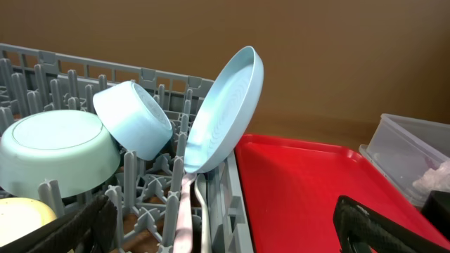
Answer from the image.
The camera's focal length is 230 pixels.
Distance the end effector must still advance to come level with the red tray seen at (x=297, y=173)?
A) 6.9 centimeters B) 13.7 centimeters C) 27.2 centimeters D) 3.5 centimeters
C
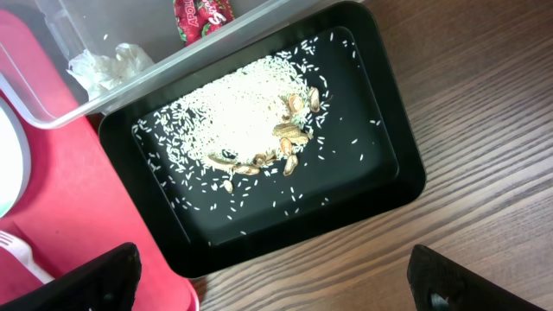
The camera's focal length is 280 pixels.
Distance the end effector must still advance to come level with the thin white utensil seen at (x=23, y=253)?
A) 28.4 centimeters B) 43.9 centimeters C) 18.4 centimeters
C
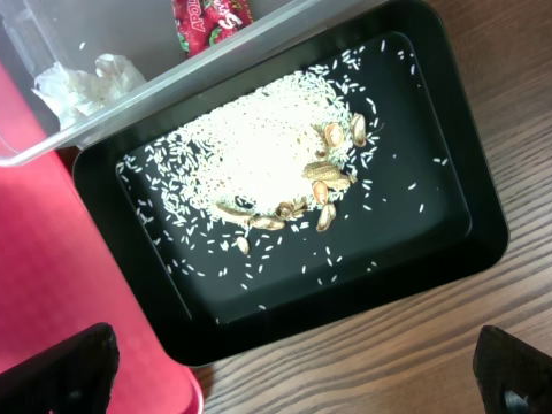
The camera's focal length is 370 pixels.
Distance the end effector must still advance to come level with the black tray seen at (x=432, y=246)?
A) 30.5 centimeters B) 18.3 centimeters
B
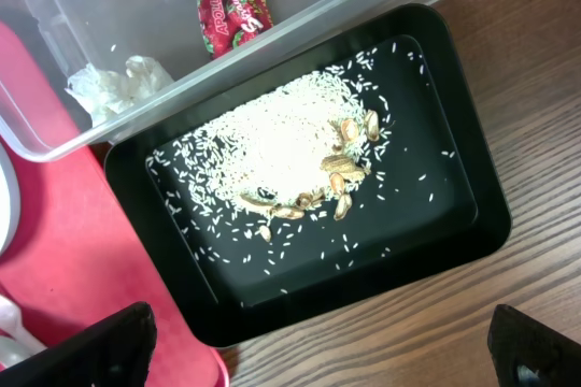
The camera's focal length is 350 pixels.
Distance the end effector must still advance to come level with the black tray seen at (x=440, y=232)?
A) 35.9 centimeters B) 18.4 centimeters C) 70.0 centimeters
B
